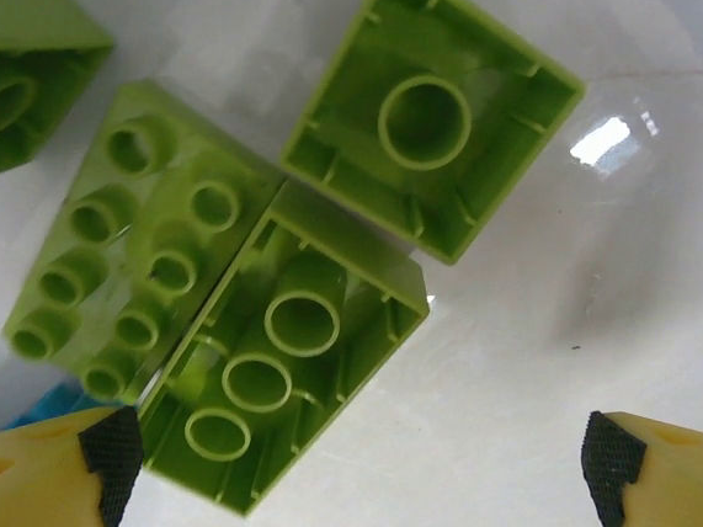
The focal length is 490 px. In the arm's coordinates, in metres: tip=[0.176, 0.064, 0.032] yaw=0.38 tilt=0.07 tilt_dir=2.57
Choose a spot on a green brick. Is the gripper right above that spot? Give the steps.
Green brick: pixel (435, 107)
Going straight down, the gripper lands at: (367, 369)
Error right in the image ≈ 0.011 m
Error up in the image ≈ 0.059 m
Image right, in the arm's axes = (cos(yaw), sin(yaw)) = (cos(0.38), sin(0.38)) = (0.929, 0.371)
Image up, in the arm's axes = (-sin(yaw), cos(yaw)) = (-0.371, 0.929)
Move = error right × image right + error up × image up = 0.011 × (0.929, 0.371) + 0.059 × (-0.371, 0.929) = (-0.012, 0.059) m
Target = tip + move = (0.176, 0.064) + (-0.012, 0.059) = (0.164, 0.123) m
Length of the move = √((-0.012)² + 0.059²) = 0.060 m
Lined up (within 0.02 m)? 0.060 ≥ 0.02, so no
